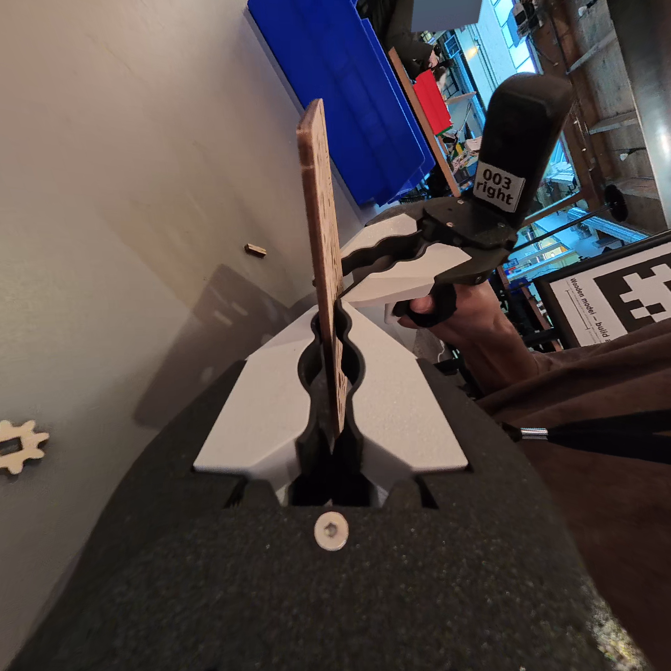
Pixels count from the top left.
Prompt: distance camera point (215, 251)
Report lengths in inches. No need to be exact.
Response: 7 inches

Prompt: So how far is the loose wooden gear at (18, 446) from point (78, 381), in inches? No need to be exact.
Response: 1 inch

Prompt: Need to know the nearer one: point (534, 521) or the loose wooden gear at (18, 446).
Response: Point (534, 521)

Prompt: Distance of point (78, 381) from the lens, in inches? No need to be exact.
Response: 4 inches

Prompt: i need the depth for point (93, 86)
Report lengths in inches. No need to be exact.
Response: 6 inches

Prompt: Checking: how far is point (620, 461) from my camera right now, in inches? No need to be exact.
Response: 9 inches

